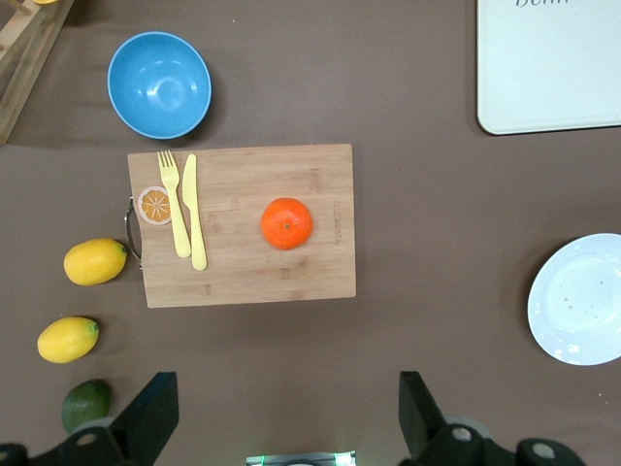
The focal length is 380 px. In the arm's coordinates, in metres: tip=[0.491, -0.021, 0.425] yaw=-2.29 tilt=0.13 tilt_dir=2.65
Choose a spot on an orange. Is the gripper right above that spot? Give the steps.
Orange: pixel (286, 221)
Spot straight below the gripper: (298, 226)
Error right in the picture ≈ -0.016 m
Error up in the picture ≈ 0.007 m
Picture right, in the arm's axes = (cos(yaw), sin(yaw)) = (cos(-2.29), sin(-2.29)) = (-0.659, -0.752)
Picture up, in the arm's axes = (-sin(yaw), cos(yaw)) = (0.752, -0.659)
Move = error right · picture right + error up · picture up = -0.016 · (-0.659, -0.752) + 0.007 · (0.752, -0.659) = (0.016, 0.007) m
New position = tip + move = (0.491, -0.021) + (0.016, 0.007) = (0.507, -0.014) m
Distance to move = √(0.016² + 0.007²) = 0.017 m
Lined up (within 0.02 m)? 0.017 < 0.02, so yes
